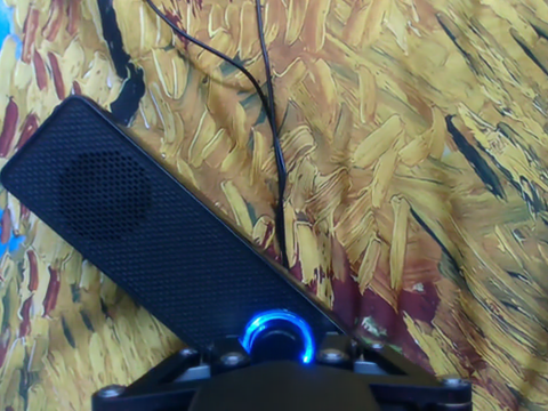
Am I right that the spot at pixel column 233, row 225 is closer to the camera than the spot at pixel column 489, row 246, or not? Answer yes or no.
Answer:
Yes
Could you work out the distance between the spot at pixel column 233, row 225 and the spot at pixel column 204, row 289 in cm?
Answer:
Approx. 3.7 cm
Quick sanity check: the spot at pixel column 204, row 289 more than 10 cm out from the camera? Answer yes or no.
Answer:
Yes
I need the actual distance from the spot at pixel column 170, row 61 to the spot at pixel column 367, row 104, not the on-screen one. (Unit: cm)
Answer:
Approx. 12.2 cm
If you stretched a string from the spot at pixel column 23, row 327 straight to the spot at pixel column 489, row 246, how long would it be in cm?
Answer:
Approx. 28.9 cm
How far back from the lens is the spot at pixel column 170, row 61 in cm?
Answer:
Approx. 30.9 cm
